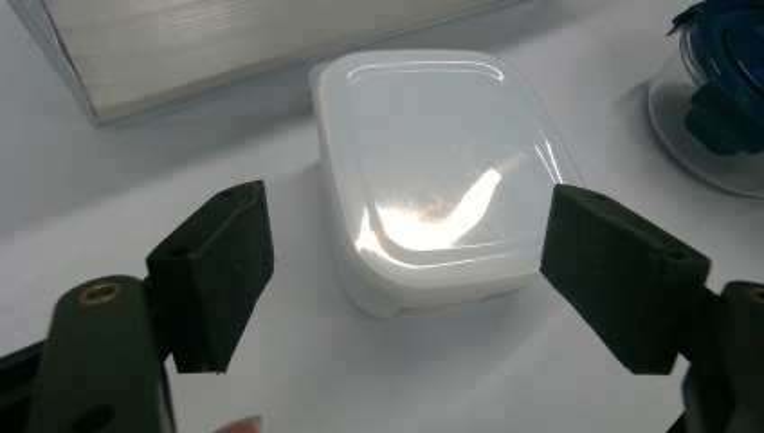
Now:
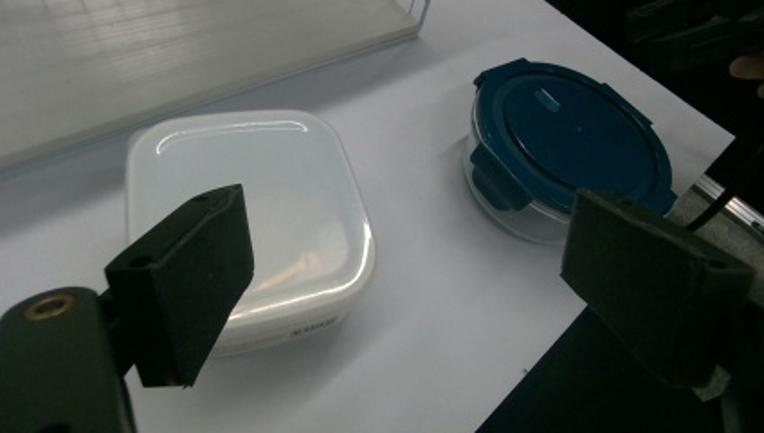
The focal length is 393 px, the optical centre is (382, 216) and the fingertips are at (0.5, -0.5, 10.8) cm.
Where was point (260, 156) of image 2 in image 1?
[448, 97]
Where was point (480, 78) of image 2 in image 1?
[684, 14]
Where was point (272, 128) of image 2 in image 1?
[456, 69]
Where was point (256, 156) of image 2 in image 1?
[445, 97]
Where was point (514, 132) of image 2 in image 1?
[743, 67]
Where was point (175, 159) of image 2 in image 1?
[366, 96]
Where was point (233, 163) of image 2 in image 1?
[423, 103]
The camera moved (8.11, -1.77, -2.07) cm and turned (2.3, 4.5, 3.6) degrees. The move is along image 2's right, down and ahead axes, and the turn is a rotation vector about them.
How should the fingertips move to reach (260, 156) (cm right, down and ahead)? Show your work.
In image 1: (448, 97)
Lens distortion: small
Corrected for the turn = (448, 97) rotated by (-2.3, -4.5, -3.6) degrees = (409, 112)
Parallax in x = 409 - 260 = 149 px
Pixels from centre = 409 - 382 = 27 px
Depth = (focal length × move right - pixels from centre × move ahead) / parallax = (393 × 8.11 - 27 × (-2.07)) / 149 = (3187.23 - (-55.89)) / 149 = 3243.12 / 149 = 21.8 cm
Right of the camera = (x - centre x) × depth / focal length = (260 - 382) × 21.8 / 393 = -6.8 cm
Down from the camera = (y - centre y) × depth / focal length = (156 - 216) × 21.8 / 393 = -3.3 cm
Offset = (right, down, depth) - fingertips = (-6.8, -3.3, 21.8) - (0.5, -0.5, 10.8) = (-7.3, -2.8, 11.0) cm
Between the fingers? no
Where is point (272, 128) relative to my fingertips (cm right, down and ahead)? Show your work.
In image 1: (456, 69)
Lens distortion: small
Corrected for the turn = (456, 69) rotated by (-2.3, -4.5, -3.6) degrees = (415, 85)
Parallax in x = 415 - 272 = 143 px
Pixels from centre = 415 - 382 = 33 px
Depth = (focal length × move right - pixels from centre × move ahead) / parallax = (393 × 8.11 - 33 × (-2.07)) / 143 = (3187.23 - (-68.31)) / 143 = 3255.54 / 143 = 22.8 cm
Right of the camera = (x - centre x) × depth / focal length = (272 - 382) × 22.8 / 393 = -6.4 cm
Down from the camera = (y - centre y) × depth / focal length = (128 - 216) × 22.8 / 393 = -5.1 cm
Offset = (right, down, depth) - fingertips = (-6.4, -5.1, 22.8) - (0.5, -0.5, 10.8) = (-6.9, -4.6, 12.0) cm
Between the fingers? no
